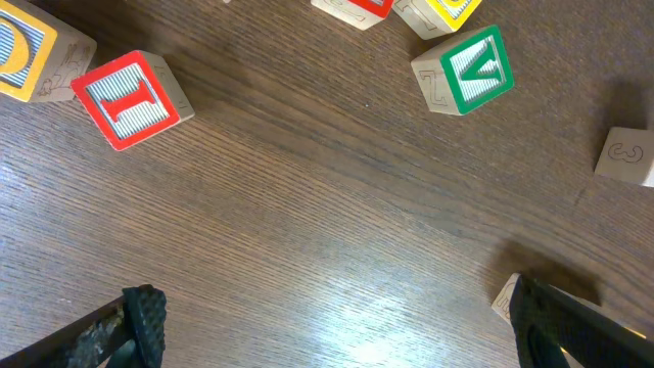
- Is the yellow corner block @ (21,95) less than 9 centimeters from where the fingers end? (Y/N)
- N
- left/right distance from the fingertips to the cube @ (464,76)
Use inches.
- 2.5 inches right
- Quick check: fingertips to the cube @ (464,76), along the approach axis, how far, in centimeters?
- 8.4 centimeters
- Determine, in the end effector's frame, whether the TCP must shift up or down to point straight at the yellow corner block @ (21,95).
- up
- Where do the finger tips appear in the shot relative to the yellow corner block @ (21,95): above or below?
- below
